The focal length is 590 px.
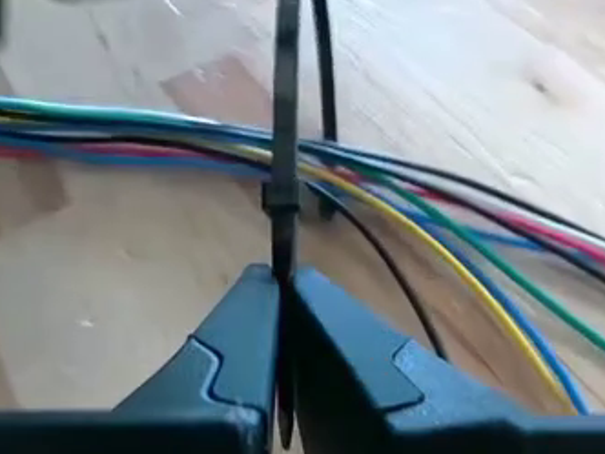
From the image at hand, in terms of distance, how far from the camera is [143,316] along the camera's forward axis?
0.481ft

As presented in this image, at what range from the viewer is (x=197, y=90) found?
0.197 meters

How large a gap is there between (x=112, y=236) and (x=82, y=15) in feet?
0.351

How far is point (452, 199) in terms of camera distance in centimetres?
17.6

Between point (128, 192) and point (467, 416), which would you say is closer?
point (467, 416)

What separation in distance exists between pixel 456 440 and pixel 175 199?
134 mm

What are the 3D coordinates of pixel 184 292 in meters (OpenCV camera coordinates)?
(-0.031, 0.017, 0.152)

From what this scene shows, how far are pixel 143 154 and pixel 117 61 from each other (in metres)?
0.049

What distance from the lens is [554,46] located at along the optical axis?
22.3cm

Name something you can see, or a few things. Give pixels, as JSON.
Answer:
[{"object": "ziptie", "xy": [287, 135]}, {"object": "cables", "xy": [101, 135]}]

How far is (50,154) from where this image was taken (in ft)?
0.571

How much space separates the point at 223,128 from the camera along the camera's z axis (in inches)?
7.05

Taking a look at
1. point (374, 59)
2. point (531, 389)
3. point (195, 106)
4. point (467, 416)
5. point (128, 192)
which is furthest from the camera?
point (374, 59)

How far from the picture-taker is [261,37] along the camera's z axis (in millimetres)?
216

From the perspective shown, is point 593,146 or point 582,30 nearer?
point 593,146

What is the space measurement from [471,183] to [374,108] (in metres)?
0.040

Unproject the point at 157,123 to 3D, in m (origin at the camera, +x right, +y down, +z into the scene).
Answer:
(-0.045, -0.032, 0.178)

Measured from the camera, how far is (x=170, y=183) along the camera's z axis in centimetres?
17.2
